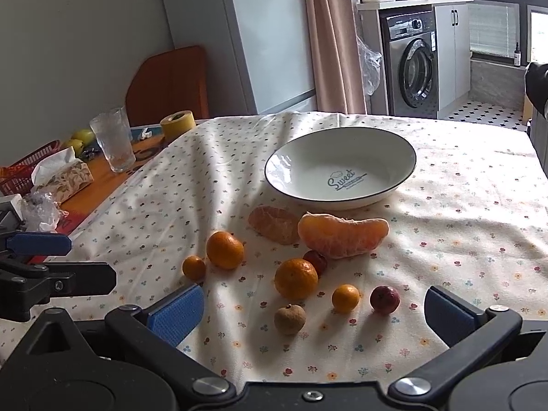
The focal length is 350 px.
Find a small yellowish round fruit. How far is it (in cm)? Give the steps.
Pixel: (347, 296)
Opposite edges: (338, 312), (352, 285)
Apparent size = √((352 - 338)² + (312 - 285)²) = 30 px
True size ≈ 2.7 cm
Depth = focal length × true size / apparent size = 350 × 2.7 / 30 = 31.5 cm
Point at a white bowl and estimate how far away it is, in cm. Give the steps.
Pixel: (347, 167)
Opposite edges: (266, 177), (416, 160)
Apparent size = √((416 - 266)² + (177 - 160)²) = 151 px
True size ≈ 20.0 cm
Depth = focal length × true size / apparent size = 350 × 20.0 / 151 = 46.4 cm
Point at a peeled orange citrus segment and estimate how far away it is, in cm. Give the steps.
Pixel: (337, 238)
Opposite edges: (299, 234), (381, 240)
Apparent size = √((381 - 299)² + (240 - 234)²) = 82 px
True size ≈ 8.6 cm
Depth = focal length × true size / apparent size = 350 × 8.6 / 82 = 36.7 cm
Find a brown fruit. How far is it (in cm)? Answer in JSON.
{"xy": [291, 317], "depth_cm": 28.3}
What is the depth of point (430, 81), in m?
2.07
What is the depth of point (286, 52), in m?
1.26
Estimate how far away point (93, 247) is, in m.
0.44
